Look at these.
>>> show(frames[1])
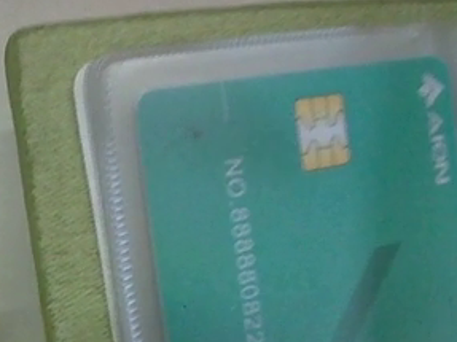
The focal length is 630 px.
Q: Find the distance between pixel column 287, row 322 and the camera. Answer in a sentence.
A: The range from the camera to pixel column 287, row 322 is 9.6 cm.
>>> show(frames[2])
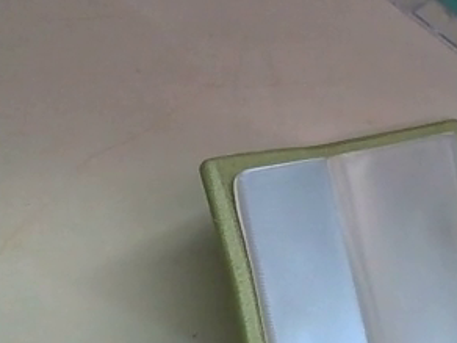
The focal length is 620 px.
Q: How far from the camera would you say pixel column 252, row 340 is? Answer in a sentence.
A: In camera coordinates, pixel column 252, row 340 has a depth of 17.0 cm.
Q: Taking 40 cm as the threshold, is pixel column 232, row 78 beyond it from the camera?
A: No.
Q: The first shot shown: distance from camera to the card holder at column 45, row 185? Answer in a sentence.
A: From where the picture was taken, the card holder at column 45, row 185 is about 9.1 cm away.
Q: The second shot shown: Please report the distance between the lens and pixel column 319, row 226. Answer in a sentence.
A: Seen from the camera, pixel column 319, row 226 lies at a depth of 20.8 cm.
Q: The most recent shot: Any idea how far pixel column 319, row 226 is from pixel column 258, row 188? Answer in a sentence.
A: The vector from pixel column 319, row 226 to pixel column 258, row 188 has a length of 3.8 cm.
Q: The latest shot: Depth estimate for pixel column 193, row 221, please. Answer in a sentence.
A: Seen from the camera, pixel column 193, row 221 lies at a depth of 22.2 cm.
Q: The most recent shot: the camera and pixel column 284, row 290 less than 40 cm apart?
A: Yes.
